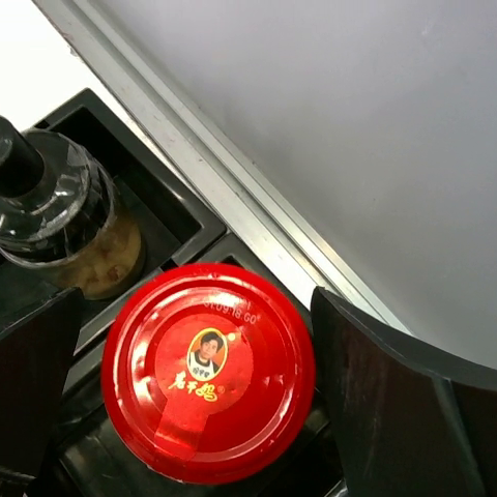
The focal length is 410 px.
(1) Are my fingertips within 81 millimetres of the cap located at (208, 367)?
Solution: Yep
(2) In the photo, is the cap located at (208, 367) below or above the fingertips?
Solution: Below
